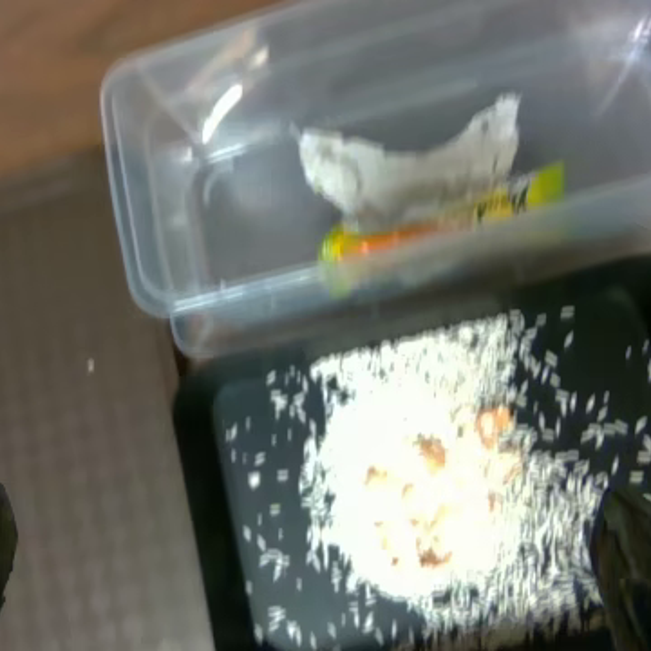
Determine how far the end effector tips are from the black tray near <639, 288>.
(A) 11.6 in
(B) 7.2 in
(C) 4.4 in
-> A
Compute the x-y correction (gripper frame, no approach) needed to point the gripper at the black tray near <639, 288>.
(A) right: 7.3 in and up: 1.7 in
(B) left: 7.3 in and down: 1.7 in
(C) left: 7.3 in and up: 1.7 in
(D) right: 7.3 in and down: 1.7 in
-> D
